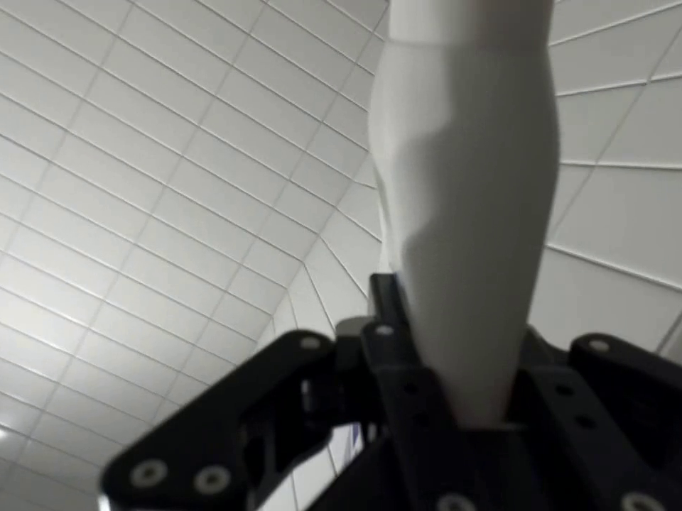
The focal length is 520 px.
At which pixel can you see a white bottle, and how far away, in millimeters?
[469,163], 115 millimeters

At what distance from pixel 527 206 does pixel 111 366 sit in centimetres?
114.4

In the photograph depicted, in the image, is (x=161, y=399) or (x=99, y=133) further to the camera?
(x=161, y=399)

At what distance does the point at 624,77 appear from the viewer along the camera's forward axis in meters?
0.425

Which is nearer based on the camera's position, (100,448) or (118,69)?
(118,69)

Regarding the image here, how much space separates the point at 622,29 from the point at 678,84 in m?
0.123

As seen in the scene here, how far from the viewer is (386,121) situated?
0.127 metres

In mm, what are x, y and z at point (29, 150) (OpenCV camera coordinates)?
(-595, -200, 981)

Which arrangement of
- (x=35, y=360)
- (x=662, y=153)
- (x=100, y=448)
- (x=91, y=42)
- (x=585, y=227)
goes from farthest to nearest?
(x=100, y=448), (x=35, y=360), (x=91, y=42), (x=585, y=227), (x=662, y=153)

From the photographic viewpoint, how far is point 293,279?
3.717ft

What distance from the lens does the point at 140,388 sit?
1.124 meters

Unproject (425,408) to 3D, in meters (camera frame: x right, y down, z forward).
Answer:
(0.015, 0.027, 0.092)

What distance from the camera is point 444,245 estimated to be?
0.121m

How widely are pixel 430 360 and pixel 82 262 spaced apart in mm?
1064

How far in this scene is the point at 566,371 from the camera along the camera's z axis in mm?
105

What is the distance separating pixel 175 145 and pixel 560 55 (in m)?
0.741

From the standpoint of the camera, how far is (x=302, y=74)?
1059mm

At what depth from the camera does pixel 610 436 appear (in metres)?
0.085
